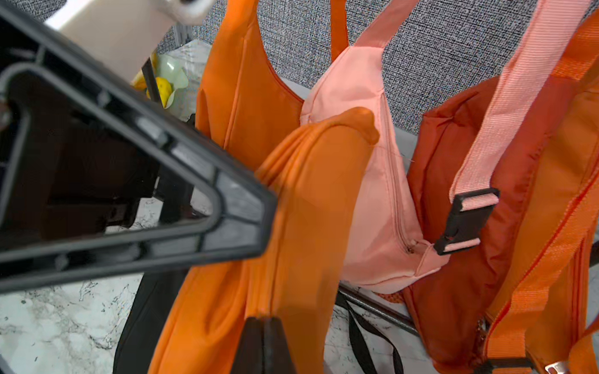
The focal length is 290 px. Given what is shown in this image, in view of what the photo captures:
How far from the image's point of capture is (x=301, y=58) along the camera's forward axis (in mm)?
731

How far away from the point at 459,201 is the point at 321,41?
0.54 m

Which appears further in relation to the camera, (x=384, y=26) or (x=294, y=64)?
(x=294, y=64)

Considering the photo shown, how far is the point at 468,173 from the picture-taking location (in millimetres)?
259

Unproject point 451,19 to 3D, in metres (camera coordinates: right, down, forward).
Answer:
(0.272, -0.286, 0.554)

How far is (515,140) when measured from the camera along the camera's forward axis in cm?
27.2

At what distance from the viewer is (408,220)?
0.37 metres

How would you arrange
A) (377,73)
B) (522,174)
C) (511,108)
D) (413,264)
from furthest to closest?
(413,264)
(377,73)
(522,174)
(511,108)

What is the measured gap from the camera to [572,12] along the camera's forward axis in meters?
0.20

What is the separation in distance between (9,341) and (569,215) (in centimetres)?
58.0

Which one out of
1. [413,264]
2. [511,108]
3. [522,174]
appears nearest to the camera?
[511,108]

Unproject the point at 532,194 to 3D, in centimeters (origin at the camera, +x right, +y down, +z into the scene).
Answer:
(20.9, 0.5, 29.4)

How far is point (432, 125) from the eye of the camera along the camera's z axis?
35.1 centimetres

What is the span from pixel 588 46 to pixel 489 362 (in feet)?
0.85

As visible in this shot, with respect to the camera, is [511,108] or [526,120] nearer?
[511,108]

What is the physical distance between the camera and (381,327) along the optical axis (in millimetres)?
416

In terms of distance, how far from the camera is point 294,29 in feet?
2.28

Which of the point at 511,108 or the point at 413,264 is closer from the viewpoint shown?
the point at 511,108

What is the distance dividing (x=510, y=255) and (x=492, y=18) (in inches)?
16.42

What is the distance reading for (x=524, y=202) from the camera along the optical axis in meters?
0.29

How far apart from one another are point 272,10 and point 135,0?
27.02 inches

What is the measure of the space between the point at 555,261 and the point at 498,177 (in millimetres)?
73

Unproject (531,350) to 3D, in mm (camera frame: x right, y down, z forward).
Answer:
(239, 159, 344)
